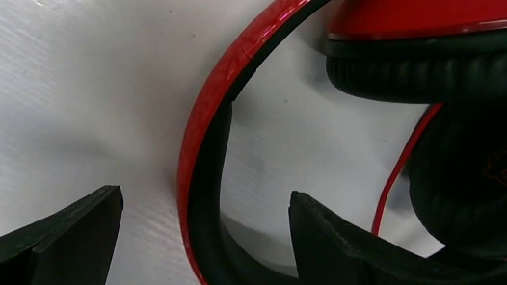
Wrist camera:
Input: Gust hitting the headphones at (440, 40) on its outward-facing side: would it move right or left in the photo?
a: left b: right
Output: a
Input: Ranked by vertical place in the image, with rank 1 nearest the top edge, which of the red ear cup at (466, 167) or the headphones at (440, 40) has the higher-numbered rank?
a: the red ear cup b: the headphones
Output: a
